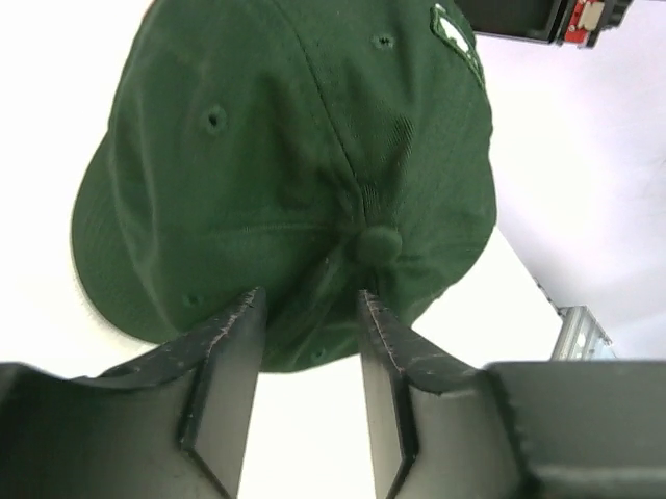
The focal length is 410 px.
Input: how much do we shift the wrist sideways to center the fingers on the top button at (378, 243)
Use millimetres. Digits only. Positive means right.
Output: 23
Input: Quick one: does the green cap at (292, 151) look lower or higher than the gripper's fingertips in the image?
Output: higher
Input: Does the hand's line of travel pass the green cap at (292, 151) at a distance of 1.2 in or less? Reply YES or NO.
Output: NO
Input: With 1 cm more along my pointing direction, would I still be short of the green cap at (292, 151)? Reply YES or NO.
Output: YES
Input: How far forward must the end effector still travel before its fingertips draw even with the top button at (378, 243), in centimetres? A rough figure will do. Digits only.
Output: 1
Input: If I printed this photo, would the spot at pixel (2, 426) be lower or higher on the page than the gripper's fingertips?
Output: lower
